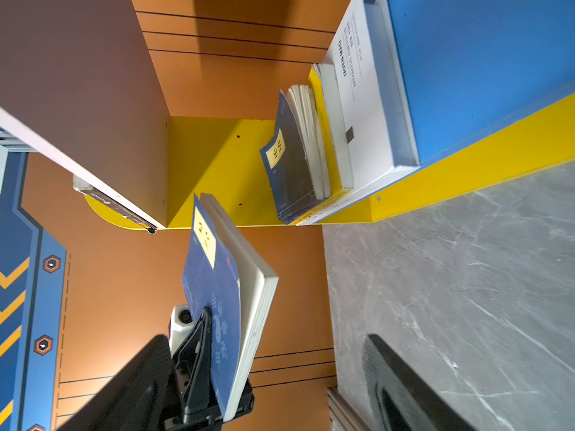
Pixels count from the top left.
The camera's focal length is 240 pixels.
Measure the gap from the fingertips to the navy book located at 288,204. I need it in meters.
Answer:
0.294 m
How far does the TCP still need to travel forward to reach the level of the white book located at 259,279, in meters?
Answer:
0.070 m
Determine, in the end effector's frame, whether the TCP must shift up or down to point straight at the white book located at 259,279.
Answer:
Down
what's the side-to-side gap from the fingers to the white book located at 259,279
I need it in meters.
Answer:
0.002 m left
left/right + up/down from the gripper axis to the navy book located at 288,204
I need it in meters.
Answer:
0.041 m right, 0.077 m down
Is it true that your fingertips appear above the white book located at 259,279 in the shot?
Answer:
No
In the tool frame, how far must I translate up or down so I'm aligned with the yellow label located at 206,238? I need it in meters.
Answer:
0.056 m down
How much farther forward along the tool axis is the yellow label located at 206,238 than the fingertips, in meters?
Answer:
0.158 m
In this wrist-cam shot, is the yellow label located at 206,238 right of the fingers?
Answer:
No
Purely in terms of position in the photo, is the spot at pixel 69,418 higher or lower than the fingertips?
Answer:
Lower
